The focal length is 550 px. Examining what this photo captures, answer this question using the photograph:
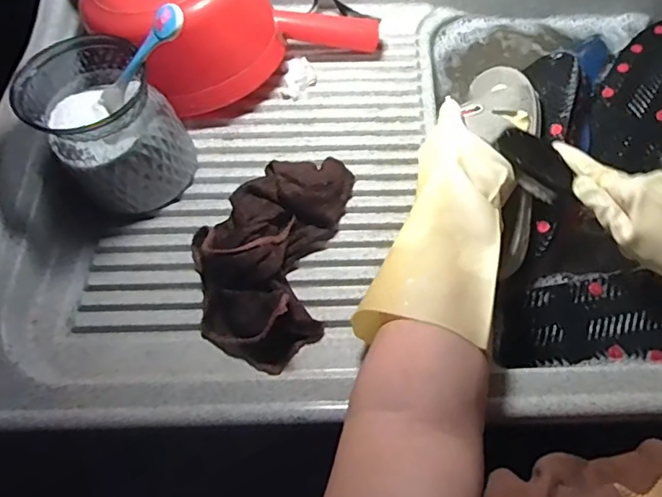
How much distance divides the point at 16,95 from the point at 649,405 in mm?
527

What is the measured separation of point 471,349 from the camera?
1.184ft

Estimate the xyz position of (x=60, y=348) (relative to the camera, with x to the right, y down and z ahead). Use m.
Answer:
(-0.210, 0.077, 0.467)

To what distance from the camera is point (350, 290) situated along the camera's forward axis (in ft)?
1.541

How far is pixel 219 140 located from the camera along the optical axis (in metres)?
0.558

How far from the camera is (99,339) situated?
0.473 meters

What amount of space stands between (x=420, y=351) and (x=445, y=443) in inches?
2.19

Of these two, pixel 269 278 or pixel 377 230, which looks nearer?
pixel 269 278

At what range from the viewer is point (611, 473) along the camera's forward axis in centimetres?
35.3

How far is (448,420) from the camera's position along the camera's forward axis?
32.1 centimetres

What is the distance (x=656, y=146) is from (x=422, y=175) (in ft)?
0.901

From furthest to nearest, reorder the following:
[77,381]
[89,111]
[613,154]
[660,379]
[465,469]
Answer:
[613,154]
[89,111]
[77,381]
[660,379]
[465,469]

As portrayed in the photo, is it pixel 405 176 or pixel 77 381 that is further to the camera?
pixel 405 176

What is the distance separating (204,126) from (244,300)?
0.688 feet

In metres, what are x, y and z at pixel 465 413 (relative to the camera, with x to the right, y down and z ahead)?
(0.083, 0.101, 0.336)

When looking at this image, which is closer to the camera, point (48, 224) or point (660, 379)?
point (660, 379)

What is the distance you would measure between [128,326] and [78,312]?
44 mm

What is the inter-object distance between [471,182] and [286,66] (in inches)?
9.99

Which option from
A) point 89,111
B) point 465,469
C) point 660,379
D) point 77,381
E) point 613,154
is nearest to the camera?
point 465,469

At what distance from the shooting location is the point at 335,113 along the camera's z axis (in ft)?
1.843

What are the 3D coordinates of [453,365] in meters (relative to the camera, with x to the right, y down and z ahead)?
(0.078, 0.074, 0.345)

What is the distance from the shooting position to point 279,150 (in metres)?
0.543

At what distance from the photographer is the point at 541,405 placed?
0.387m
